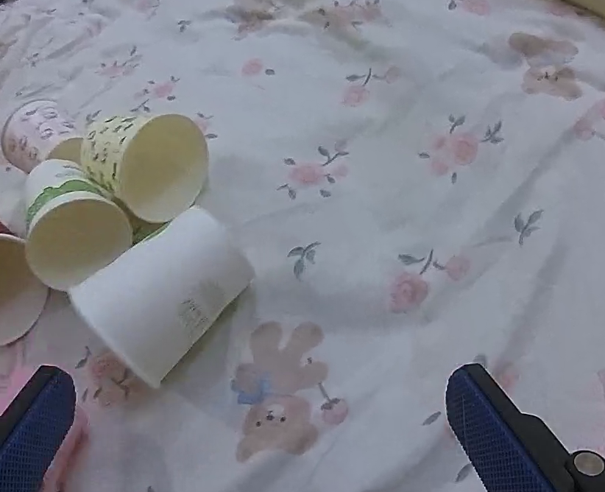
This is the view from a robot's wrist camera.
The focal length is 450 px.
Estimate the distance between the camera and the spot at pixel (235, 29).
37.9 centimetres, roughly.
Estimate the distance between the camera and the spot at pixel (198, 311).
21.7 centimetres, roughly.
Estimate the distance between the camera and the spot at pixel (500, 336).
20.1 centimetres, roughly.
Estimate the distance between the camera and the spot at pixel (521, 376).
18.7 centimetres, roughly.
